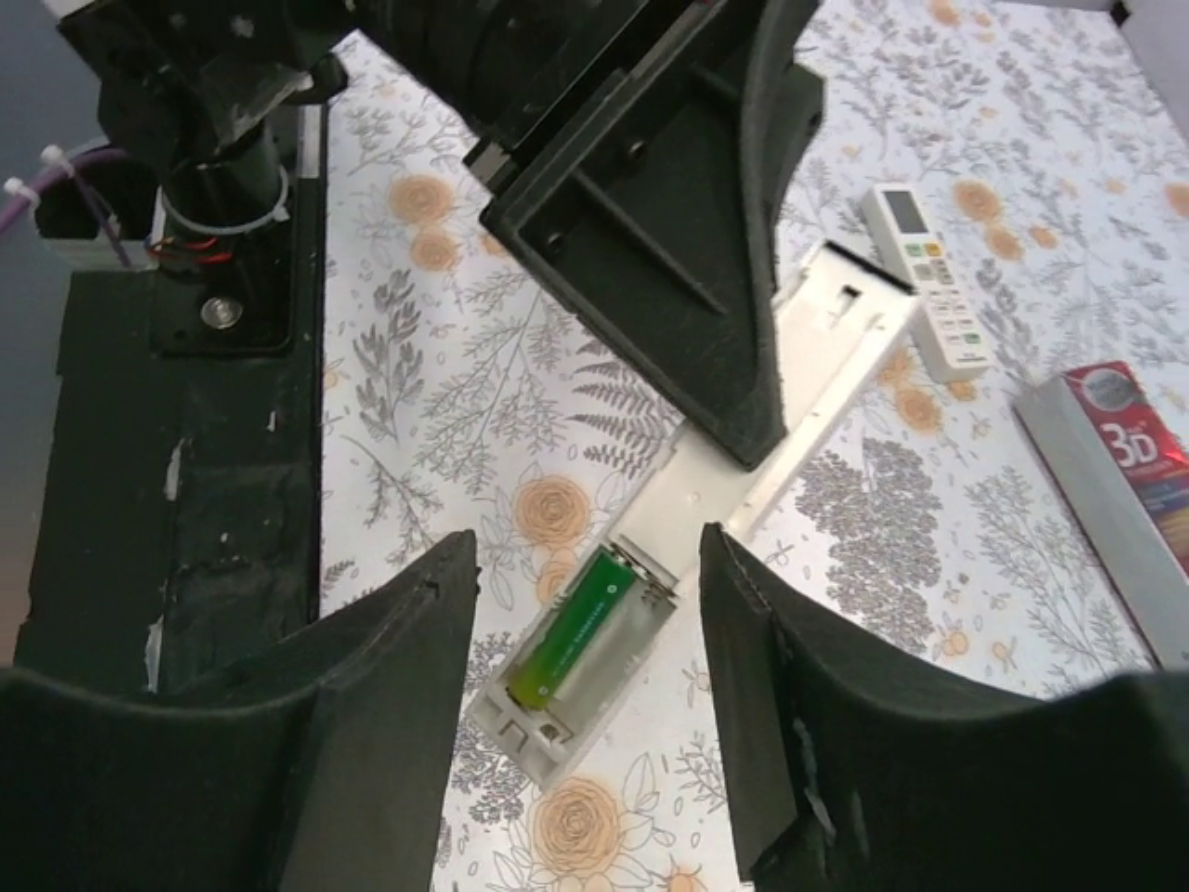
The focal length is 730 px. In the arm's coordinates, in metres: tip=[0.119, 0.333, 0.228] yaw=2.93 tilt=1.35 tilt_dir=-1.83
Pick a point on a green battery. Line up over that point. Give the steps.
Green battery: at (604, 584)
Spot straight below the gripper: (564, 595)
Offset right in the image ≈ 0.009 m
Offset up in the image ≈ 0.002 m
Image right, in the arm's axes = (cos(yaw), sin(yaw)) = (cos(2.93), sin(2.93)) = (-0.978, 0.210)
Image up, in the arm's axes = (-sin(yaw), cos(yaw)) = (-0.210, -0.978)
Move = offset right × image right + offset up × image up = 0.009 × (-0.978, 0.210) + 0.002 × (-0.210, -0.978) = (-0.009, 0.000) m
New position = tip + move = (0.119, 0.333) + (-0.009, 0.000) = (0.110, 0.333) m
Length of the move = √((-0.009)² + 0.000²) = 0.009 m
Lined up before moving (within 0.02 m)? 0.009 < 0.02, so yes
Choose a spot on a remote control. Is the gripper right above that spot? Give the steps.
Remote control: at (948, 333)
Spot straight below the gripper: (564, 595)
Offset right in the image ≈ 0.259 m
Offset up in the image ≈ 0.223 m
Image right, in the arm's axes = (cos(yaw), sin(yaw)) = (cos(2.93), sin(2.93)) = (-0.978, 0.210)
Image up, in the arm's axes = (-sin(yaw), cos(yaw)) = (-0.210, -0.978)
Move = offset right × image right + offset up × image up = 0.259 × (-0.978, 0.210) + 0.223 × (-0.210, -0.978) = (-0.300, -0.164) m
New position = tip + move = (0.119, 0.333) + (-0.300, -0.164) = (-0.181, 0.169) m
Length of the move = √((-0.300)² + (-0.164)²) = 0.342 m
Lined up (within 0.02 m)? 0.342 ≥ 0.02, so no
